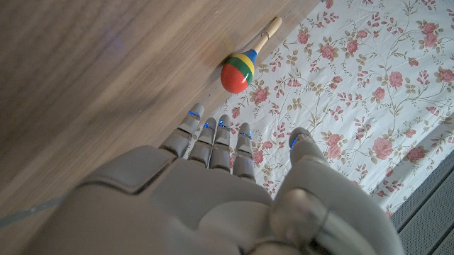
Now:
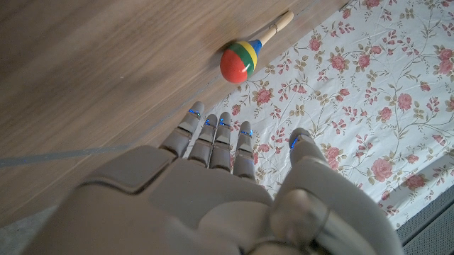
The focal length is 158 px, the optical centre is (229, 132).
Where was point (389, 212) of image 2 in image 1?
[394, 187]
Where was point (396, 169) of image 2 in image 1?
[396, 145]
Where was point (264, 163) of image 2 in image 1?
[270, 160]
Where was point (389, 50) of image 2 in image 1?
[375, 32]
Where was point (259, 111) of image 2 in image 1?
[258, 110]
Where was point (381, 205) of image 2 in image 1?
[386, 182]
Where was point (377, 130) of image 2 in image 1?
[373, 111]
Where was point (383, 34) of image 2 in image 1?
[367, 18]
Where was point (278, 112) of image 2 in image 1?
[276, 109]
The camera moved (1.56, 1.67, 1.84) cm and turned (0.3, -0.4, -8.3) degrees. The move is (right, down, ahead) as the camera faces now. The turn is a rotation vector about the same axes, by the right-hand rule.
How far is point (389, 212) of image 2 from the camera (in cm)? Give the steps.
Match in image 1: (394, 187)
Lens distortion: small, but non-square pixels can throw off triangulation
Depth by eye: about 64.6 cm
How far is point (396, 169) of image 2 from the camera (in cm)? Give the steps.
Match in image 1: (396, 145)
Lens distortion: small
With the camera's turn undone = (396, 145) rotated by (-0.3, 0.4, 8.3) degrees = (395, 170)
Shift in x = 395 - 396 = -1 px, too small to triangulate
Depth by eye: about 64.2 cm
